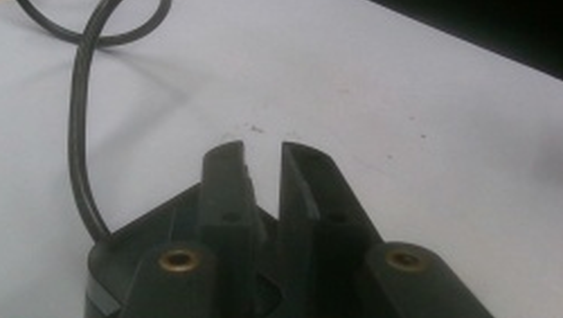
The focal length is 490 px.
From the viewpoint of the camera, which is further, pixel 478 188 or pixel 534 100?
pixel 534 100

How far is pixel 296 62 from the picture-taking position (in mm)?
392

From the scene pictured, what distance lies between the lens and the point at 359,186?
29.0 cm

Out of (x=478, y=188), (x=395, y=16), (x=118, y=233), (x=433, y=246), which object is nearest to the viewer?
(x=118, y=233)

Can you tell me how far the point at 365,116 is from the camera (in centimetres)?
35.7

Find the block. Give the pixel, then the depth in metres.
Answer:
(106, 271), 0.127 metres

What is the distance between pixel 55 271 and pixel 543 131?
37.8cm

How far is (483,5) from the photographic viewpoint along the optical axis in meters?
0.683

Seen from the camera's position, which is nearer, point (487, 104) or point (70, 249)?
point (70, 249)

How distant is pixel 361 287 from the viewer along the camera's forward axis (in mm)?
74

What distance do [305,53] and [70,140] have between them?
25.3 centimetres

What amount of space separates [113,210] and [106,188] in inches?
0.59

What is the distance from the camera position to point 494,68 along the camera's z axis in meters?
0.493

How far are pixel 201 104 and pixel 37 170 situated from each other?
0.115m

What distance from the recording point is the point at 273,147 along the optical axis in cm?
29.5

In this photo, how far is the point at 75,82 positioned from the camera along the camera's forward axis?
20.1cm

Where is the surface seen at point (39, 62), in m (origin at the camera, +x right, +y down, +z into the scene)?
(-0.154, -0.062, 0.292)

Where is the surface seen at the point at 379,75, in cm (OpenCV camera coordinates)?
(7.8, -6.8, 41.4)
